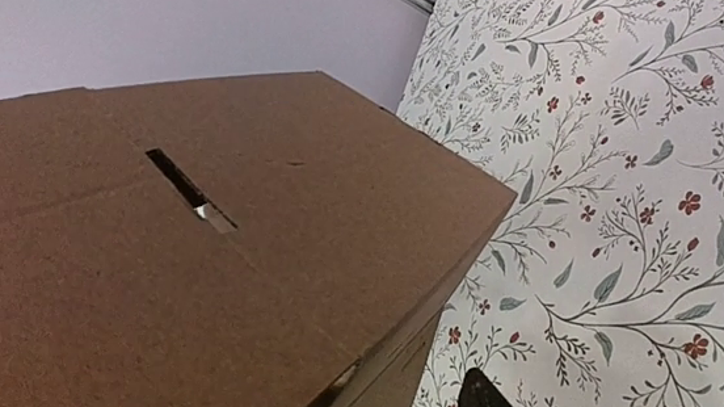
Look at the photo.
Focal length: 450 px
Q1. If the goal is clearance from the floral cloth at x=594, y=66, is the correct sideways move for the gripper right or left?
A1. left

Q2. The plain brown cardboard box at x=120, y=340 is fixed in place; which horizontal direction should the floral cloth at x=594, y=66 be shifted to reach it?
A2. left

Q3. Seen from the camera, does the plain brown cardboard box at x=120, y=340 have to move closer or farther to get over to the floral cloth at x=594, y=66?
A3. farther

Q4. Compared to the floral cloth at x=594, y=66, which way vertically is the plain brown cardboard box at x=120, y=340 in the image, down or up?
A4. down

